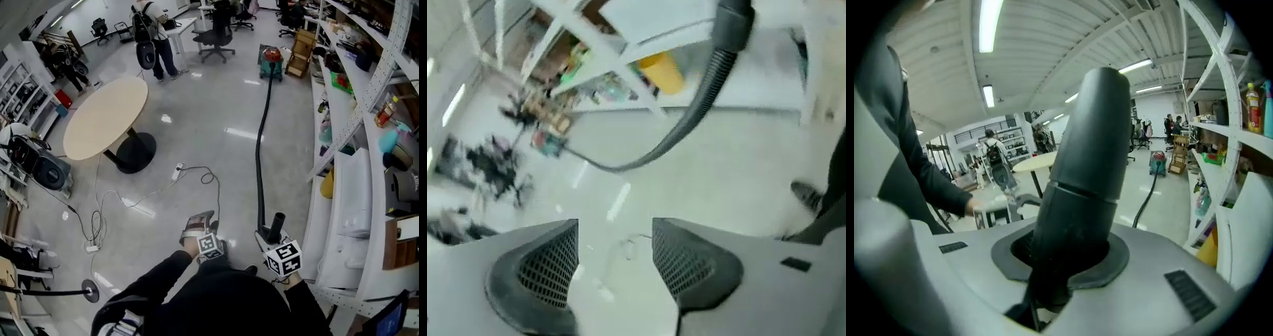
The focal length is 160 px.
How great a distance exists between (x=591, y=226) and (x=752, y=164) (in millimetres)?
1205

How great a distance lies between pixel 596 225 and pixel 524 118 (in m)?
3.61

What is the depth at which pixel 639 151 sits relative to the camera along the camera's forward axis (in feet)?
4.25

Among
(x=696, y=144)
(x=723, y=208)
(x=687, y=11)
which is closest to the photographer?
(x=687, y=11)

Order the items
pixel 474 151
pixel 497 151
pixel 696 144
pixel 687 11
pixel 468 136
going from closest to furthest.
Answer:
pixel 687 11 → pixel 696 144 → pixel 474 151 → pixel 497 151 → pixel 468 136

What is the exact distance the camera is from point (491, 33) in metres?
1.20

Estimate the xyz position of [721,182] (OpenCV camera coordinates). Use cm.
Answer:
(47.2, 8.9, 84.5)

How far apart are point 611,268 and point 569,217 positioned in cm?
71.0

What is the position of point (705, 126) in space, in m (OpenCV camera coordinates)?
(0.474, -0.272, 1.024)

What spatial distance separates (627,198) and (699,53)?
123.8 cm

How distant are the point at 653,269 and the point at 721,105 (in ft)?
3.37

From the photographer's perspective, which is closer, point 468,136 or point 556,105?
point 556,105

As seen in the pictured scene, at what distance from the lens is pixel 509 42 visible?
1.13m

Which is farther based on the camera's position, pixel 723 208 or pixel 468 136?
pixel 468 136

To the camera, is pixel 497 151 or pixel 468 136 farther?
pixel 468 136

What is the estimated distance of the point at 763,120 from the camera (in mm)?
796

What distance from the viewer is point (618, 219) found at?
1.15m

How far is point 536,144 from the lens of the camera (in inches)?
77.98

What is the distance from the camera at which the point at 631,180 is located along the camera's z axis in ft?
4.02

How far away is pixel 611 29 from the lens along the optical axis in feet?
3.87

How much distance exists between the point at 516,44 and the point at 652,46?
2273 millimetres

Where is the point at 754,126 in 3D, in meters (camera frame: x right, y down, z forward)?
(0.707, -0.222, 0.823)

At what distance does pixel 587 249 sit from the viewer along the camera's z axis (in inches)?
46.41
